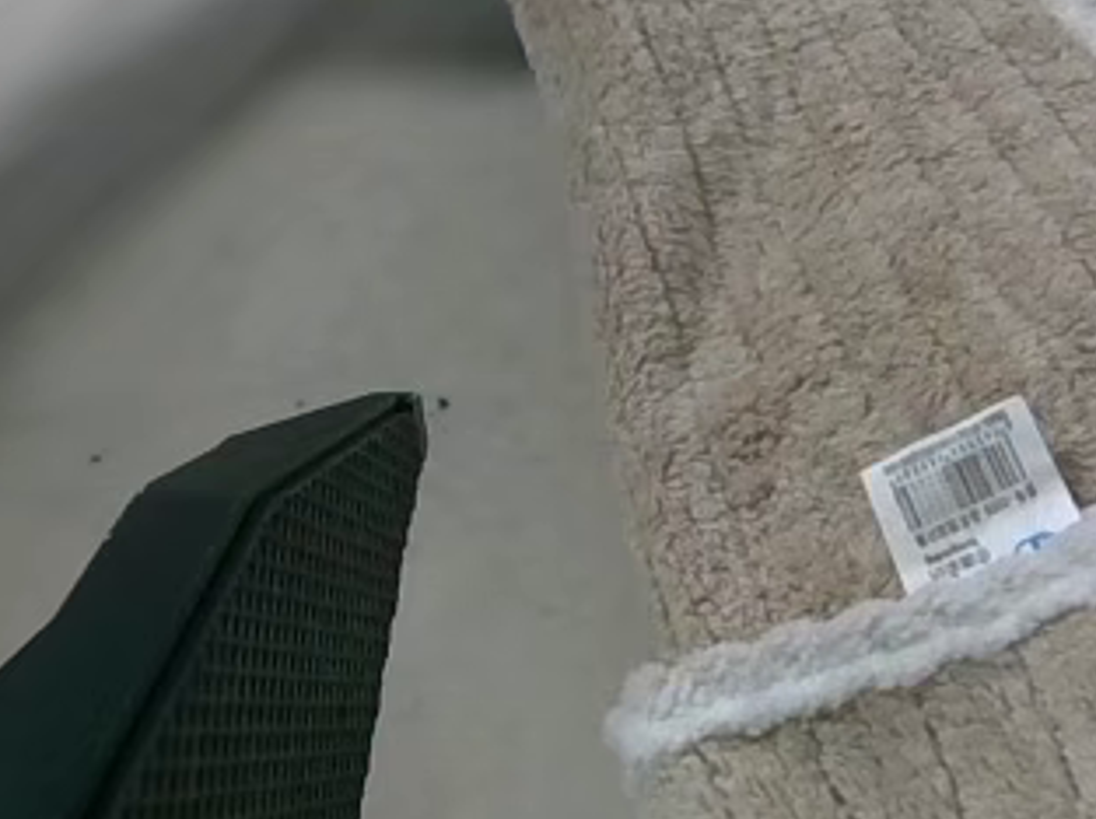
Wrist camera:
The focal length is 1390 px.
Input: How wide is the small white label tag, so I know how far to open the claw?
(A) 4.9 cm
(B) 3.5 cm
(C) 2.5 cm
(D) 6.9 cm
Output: C
